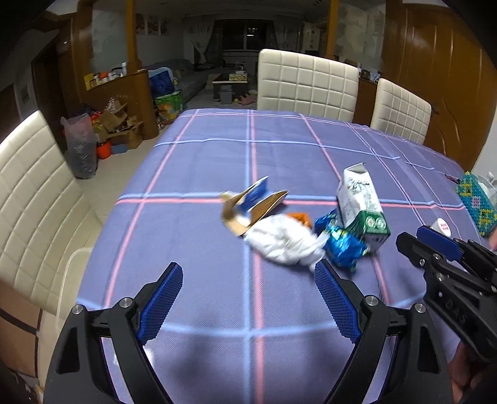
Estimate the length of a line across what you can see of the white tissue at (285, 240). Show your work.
Physical size: about 4.7 cm
Opposite edges: (275, 262), (296, 220)
Size in the image = sqrt((296 - 275)^2 + (262 - 220)^2) = 47 px
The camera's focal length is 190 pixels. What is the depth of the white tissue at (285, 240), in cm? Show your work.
Depth = focal length * physical size / size in the image = 190 * 4.7 / 47 = 19.0 cm
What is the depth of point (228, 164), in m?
0.312
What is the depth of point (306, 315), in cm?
15.7
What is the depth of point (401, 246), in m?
0.124
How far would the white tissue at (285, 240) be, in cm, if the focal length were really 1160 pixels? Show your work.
Depth = focal length * physical size / size in the image = 1160 * 4.7 / 47 = 116.0 cm
